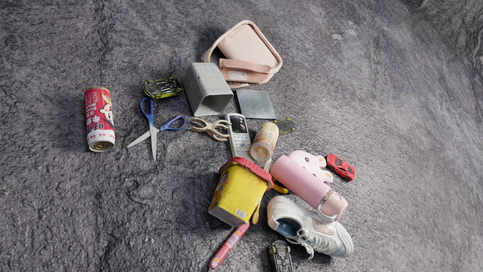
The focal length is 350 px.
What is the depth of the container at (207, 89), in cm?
90.1
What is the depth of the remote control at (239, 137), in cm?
91.4
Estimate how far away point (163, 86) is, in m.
0.848
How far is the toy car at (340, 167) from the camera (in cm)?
104.8
